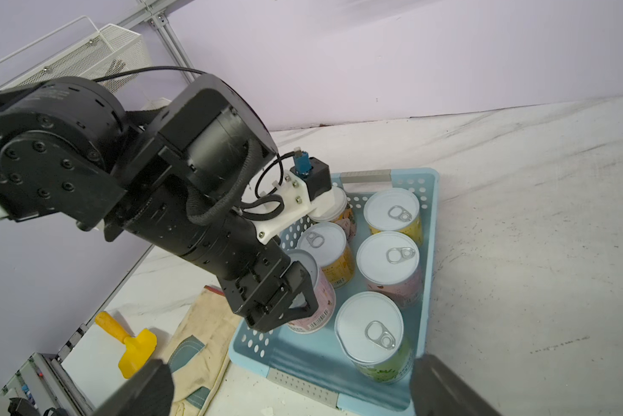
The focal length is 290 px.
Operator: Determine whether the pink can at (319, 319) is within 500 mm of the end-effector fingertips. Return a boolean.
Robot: True
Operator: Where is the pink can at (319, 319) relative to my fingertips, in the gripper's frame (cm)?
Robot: 3.5 cm to the right; 17.1 cm down; 18.4 cm forward.
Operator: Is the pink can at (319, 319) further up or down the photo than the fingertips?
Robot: Up.
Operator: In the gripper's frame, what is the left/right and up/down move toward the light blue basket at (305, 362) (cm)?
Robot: 2.1 cm to the right; 25.0 cm down.
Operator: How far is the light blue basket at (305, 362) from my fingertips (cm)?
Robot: 31.5 cm.
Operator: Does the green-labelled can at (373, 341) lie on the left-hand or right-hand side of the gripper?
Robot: Right.
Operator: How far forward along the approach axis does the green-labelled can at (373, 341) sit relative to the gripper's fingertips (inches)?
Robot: 5.9 in.
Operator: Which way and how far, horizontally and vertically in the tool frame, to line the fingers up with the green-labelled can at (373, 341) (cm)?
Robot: 8.8 cm to the right; 16.3 cm down.
